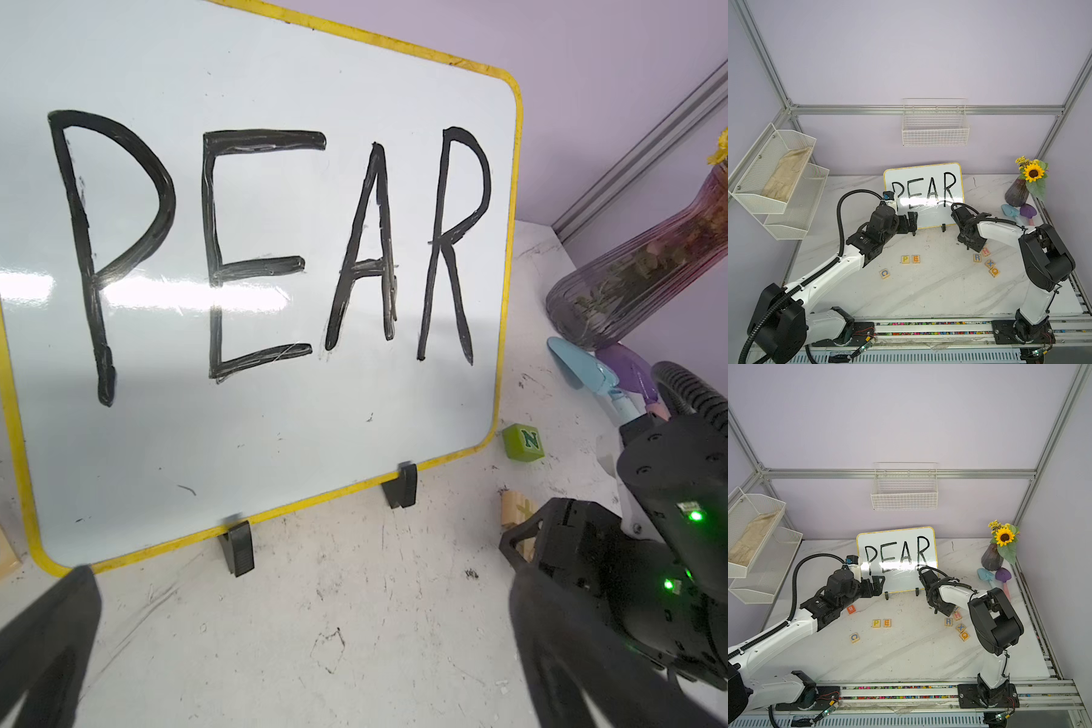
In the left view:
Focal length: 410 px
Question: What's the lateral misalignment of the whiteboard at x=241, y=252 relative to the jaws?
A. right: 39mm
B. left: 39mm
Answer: B.

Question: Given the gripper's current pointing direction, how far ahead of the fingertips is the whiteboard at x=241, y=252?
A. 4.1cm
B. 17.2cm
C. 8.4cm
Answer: B.

